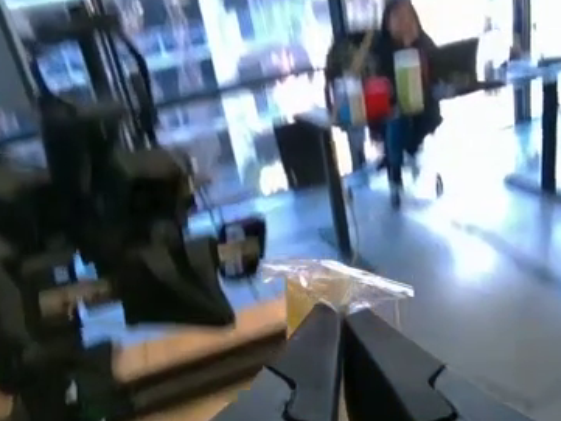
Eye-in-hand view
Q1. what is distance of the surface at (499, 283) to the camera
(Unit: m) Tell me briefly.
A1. That's 2.28 metres.

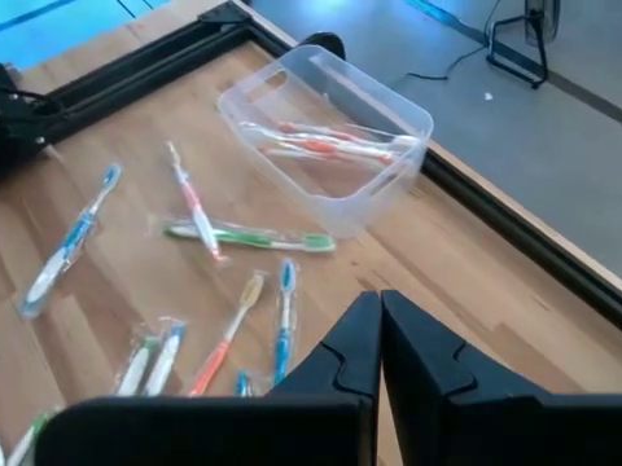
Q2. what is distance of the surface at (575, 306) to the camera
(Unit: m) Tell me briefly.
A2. That's 0.35 metres.

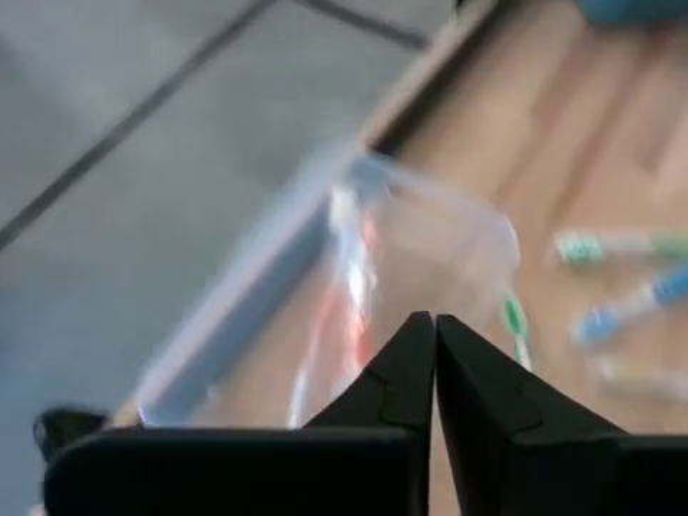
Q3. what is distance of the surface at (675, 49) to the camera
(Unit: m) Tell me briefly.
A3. That's 0.39 metres.

